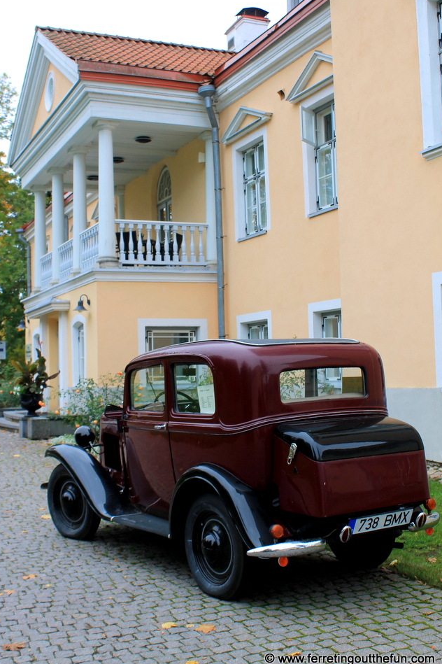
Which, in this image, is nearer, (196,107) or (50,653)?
(50,653)

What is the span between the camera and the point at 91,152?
16.5m

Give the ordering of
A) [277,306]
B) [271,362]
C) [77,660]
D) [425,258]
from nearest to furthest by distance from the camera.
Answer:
[77,660] → [271,362] → [425,258] → [277,306]

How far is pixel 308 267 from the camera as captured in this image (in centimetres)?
1144

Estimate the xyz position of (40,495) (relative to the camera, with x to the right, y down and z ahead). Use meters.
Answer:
(-2.16, 1.96, 8.25)

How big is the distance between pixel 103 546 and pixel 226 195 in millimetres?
9514

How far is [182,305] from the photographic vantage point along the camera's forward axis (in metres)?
14.1

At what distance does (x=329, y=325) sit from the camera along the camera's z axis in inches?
440

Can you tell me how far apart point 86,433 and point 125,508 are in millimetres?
1404

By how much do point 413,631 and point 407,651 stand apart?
0.25 meters

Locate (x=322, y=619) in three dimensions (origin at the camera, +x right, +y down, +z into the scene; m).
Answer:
(0.58, 1.65, 3.95)

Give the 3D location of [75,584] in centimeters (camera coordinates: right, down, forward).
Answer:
(-101, 176, 481)

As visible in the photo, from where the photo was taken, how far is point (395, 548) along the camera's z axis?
5234 millimetres

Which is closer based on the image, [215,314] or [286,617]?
[286,617]

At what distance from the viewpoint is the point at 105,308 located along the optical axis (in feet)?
44.4

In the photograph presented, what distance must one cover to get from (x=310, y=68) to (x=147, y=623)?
949 centimetres

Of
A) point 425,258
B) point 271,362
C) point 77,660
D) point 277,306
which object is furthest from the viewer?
point 277,306

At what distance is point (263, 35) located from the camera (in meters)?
12.5

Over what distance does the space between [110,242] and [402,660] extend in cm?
1120

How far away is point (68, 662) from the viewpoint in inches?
140

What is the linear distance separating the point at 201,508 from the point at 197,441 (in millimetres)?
469

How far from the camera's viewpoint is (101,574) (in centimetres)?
504

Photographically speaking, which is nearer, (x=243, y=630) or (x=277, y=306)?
(x=243, y=630)
